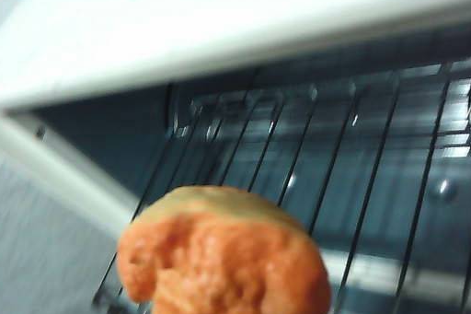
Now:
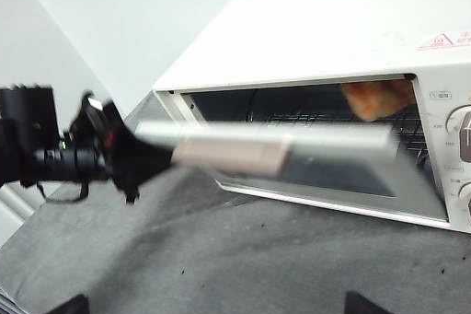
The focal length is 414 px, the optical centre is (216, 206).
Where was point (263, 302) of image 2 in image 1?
out of view
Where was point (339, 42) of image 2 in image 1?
out of view
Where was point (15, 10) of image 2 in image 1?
out of view
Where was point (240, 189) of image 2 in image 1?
hidden
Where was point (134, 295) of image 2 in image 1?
out of view
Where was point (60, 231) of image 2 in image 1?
out of view
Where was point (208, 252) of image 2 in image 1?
out of view
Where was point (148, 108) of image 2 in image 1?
hidden
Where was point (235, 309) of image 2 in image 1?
out of view
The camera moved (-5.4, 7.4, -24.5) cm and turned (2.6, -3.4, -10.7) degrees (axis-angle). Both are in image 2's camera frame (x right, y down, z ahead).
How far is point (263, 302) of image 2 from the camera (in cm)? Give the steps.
In image 1: out of view, so can't triangulate
Depth ≈ 46.0 cm
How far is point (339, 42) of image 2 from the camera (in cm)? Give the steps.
In image 1: out of view, so can't triangulate
Depth ≈ 34.3 cm
